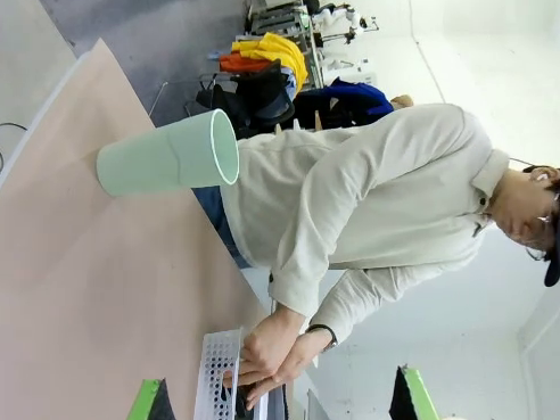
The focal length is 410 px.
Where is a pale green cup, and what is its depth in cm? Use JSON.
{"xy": [188, 154], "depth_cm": 42.6}
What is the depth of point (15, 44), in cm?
120.2
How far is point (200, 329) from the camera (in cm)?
71.9
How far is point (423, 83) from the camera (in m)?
4.046
